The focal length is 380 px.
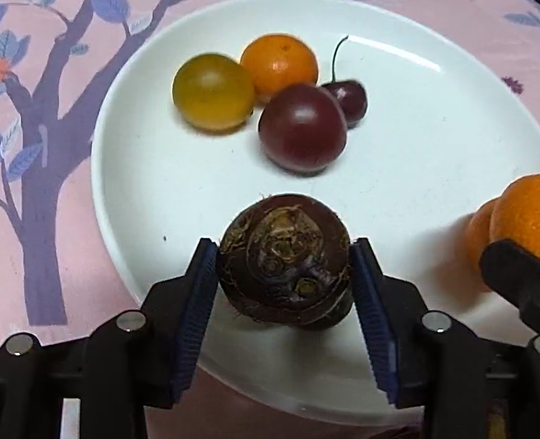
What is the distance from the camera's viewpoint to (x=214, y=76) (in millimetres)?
168

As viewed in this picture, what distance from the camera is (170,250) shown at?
0.507 feet

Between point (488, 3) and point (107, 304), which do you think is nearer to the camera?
point (107, 304)

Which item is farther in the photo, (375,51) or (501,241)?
(375,51)

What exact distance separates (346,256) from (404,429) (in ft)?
0.294

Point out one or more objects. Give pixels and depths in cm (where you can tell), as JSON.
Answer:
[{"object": "dark red tomato", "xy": [302, 127], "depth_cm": 16.2}, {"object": "dark brown water chestnut", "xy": [285, 256]}, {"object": "yellow tomato", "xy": [214, 91], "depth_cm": 16.8}, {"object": "cherry", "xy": [349, 99]}, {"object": "white plate", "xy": [444, 132], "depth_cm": 22.1}]

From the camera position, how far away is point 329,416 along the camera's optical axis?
0.361 feet

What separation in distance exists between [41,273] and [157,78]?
0.112 meters

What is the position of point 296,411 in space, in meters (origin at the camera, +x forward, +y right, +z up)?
(0.110, 0.008, -0.061)

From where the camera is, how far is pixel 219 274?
0.117 meters

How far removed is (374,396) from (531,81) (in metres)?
0.304

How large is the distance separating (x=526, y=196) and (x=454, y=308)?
7.4 cm

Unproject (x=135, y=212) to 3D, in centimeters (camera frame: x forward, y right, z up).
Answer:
(14.9, -5.5, 0.2)

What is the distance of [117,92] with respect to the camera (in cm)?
16.1

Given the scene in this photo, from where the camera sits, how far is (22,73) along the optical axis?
0.199 m

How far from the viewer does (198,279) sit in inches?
4.00

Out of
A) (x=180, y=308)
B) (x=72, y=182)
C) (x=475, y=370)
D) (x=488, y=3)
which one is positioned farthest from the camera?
(x=488, y=3)

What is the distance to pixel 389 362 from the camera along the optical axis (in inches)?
2.99
